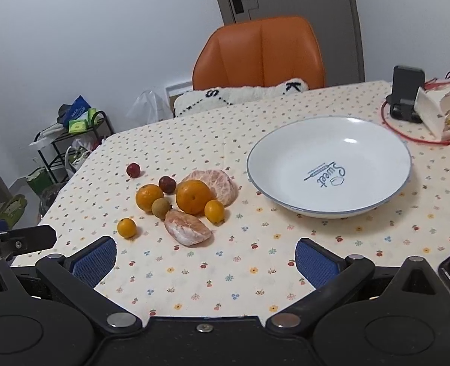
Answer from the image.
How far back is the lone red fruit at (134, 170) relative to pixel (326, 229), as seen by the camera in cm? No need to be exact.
18

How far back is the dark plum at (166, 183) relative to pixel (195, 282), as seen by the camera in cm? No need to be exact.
13

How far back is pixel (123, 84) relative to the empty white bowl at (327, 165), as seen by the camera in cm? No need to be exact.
145

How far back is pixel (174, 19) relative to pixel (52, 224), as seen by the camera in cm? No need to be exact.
114

